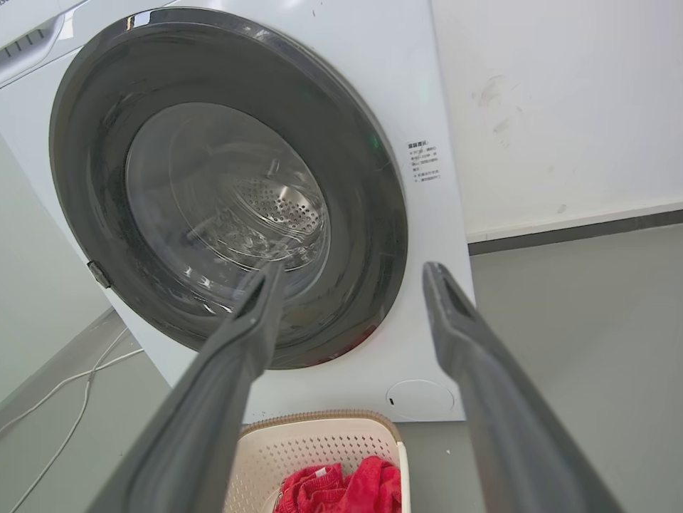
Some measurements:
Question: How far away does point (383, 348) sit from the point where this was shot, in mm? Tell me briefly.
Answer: Seen from the camera, point (383, 348) lies at a depth of 559 millimeters.

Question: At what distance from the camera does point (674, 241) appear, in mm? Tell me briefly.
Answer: The camera is separated from point (674, 241) by 872 millimeters.

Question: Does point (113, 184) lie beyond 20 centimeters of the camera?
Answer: yes

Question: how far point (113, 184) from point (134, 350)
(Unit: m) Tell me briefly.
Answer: The straight-line distance between point (113, 184) and point (134, 350) is 0.922 meters.

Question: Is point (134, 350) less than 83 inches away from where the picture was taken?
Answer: yes

